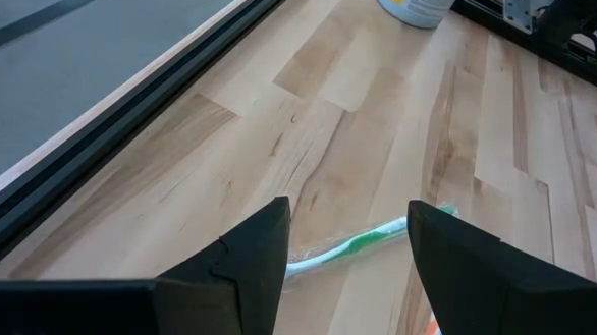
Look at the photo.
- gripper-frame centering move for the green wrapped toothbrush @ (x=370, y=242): Right: 2.8 cm, down: 9.2 cm.
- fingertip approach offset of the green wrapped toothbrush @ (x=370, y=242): 11.6 cm.
